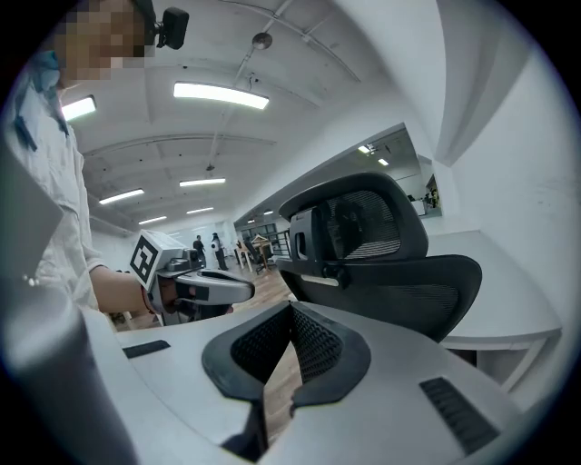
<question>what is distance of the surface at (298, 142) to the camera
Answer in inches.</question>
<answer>113.3 in.</answer>
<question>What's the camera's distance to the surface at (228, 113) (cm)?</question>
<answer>204.6 cm.</answer>
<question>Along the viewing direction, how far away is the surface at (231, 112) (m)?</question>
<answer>2.031 m.</answer>
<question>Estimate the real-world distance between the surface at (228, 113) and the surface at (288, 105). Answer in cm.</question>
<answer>119.6 cm.</answer>
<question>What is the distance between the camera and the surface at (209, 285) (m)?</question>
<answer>0.153 m.</answer>
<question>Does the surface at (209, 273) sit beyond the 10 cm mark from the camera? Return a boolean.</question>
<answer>True</answer>
